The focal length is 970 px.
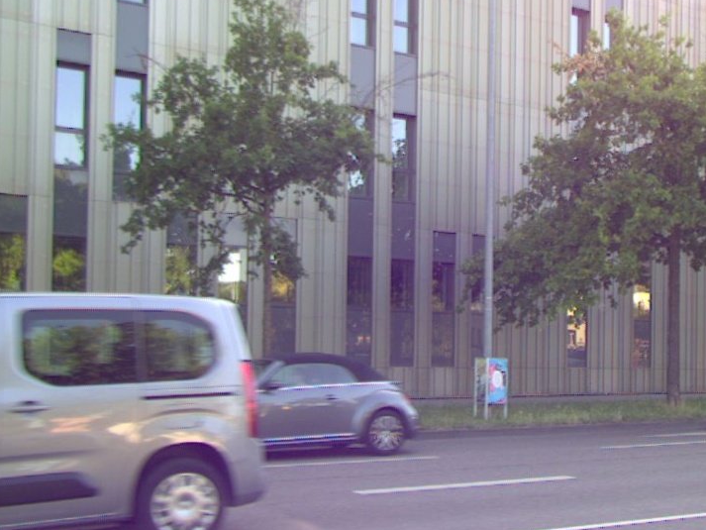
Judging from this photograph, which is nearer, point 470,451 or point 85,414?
point 85,414

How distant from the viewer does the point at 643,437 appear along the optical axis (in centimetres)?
1573

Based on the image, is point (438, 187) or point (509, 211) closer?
point (509, 211)

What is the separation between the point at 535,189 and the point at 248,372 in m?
18.3

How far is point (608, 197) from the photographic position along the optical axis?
67.3ft

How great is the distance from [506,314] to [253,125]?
8851 mm

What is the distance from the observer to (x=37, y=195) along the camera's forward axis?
2279 centimetres

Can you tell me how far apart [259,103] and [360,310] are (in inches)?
397

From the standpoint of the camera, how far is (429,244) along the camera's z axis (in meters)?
27.4

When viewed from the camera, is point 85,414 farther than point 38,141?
No

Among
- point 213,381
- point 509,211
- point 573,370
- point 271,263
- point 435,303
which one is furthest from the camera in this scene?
point 573,370

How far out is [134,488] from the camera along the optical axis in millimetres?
6811

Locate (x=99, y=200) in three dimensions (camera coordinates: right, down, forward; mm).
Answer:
(-5852, -1416, 23390)

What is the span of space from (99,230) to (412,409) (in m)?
11.4

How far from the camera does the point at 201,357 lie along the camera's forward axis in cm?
867

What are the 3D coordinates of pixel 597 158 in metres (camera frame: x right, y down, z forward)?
(6.00, -2.50, 23.66)

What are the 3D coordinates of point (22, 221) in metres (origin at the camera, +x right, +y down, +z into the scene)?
(-7.35, -0.90, 22.57)

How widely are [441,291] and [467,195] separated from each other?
109 inches

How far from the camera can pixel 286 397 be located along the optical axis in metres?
7.44

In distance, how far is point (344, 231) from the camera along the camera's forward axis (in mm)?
26179

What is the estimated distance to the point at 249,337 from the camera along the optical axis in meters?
7.32

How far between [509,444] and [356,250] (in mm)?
12528

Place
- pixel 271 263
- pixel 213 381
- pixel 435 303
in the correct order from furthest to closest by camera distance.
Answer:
pixel 435 303
pixel 271 263
pixel 213 381
